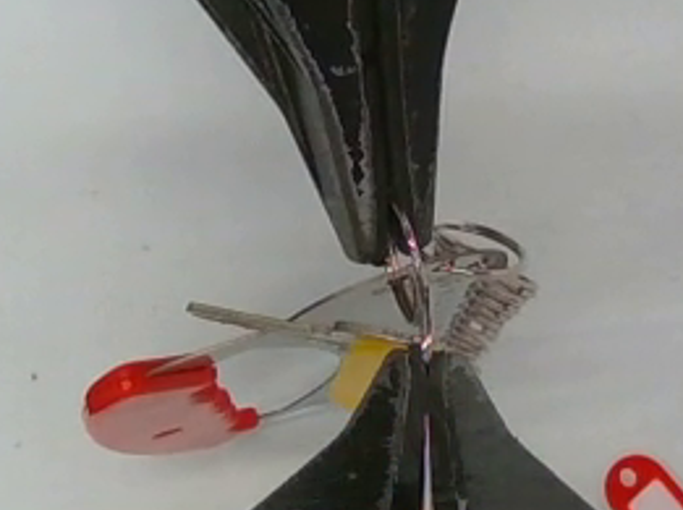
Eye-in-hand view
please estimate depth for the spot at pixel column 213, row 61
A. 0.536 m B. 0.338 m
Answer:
B
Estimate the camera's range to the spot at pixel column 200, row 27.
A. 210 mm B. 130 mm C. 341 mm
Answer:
C
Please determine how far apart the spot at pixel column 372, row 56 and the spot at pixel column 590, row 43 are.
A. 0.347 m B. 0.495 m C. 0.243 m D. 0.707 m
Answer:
C
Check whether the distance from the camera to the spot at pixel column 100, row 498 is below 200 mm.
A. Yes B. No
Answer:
B
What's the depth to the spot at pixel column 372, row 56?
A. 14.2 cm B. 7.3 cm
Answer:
A
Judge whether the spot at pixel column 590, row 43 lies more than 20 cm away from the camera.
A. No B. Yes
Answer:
B
